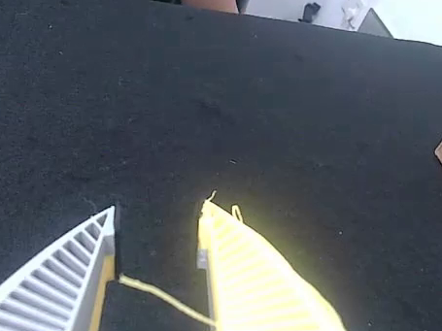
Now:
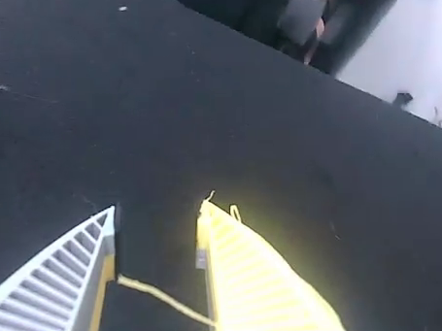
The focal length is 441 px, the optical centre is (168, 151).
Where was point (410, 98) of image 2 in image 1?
[318, 7]
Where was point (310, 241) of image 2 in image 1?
[204, 173]
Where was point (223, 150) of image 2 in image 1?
[101, 114]
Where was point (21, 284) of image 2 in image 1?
on the gripper
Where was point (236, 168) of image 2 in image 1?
[117, 127]
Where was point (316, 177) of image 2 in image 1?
[200, 110]
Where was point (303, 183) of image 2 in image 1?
[189, 121]
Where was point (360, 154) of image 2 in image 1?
[242, 75]
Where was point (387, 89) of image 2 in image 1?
[294, 5]
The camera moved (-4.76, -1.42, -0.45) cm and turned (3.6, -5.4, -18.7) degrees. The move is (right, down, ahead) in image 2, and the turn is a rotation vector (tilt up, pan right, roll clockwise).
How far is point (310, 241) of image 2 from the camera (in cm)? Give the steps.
In image 1: (204, 173)
Lens distortion: small
Corrected for the turn = (204, 173) rotated by (-3.6, 5.4, 18.7) degrees = (232, 218)
Parallax in x = 232 - 310 = -78 px
Pixels from centre = 232 - 168 = 64 px
Depth = (focal length * move right - pixels from centre * move ahead) / parallax = (441 * (-4.76) - 64 * (-0.45)) / (-78) = (-2099.16 - (-28.8)) / (-78) = -2070.36 / (-78) = 26.5 cm
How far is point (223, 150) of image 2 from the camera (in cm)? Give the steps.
In image 1: (101, 114)
Lens distortion: small
Corrected for the turn = (101, 114) rotated by (-3.6, 5.4, 18.7) degrees = (153, 129)
Parallax in x = 153 - 223 = -70 px
Pixels from centre = 153 - 168 = -15 px
Depth = (focal length * move right - pixels from centre * move ahead) / parallax = (441 * (-4.76) - (-15) * (-0.45)) / (-70) = (-2099.16 - 6.75) / (-70) = -2105.91 / (-70) = 30.1 cm
